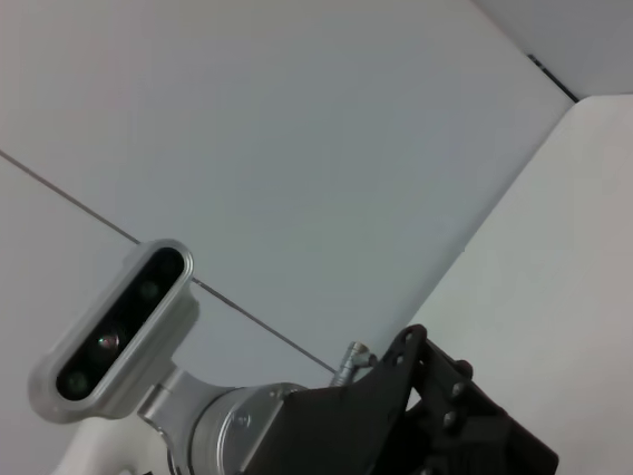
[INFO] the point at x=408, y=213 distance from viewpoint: 0.735 m
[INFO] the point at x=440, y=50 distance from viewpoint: 0.708 m
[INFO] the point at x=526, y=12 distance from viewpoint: 0.663 m
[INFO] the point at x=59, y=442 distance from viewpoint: 0.690 m
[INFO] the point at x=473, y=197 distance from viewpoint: 0.748 m
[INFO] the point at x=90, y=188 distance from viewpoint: 0.651 m
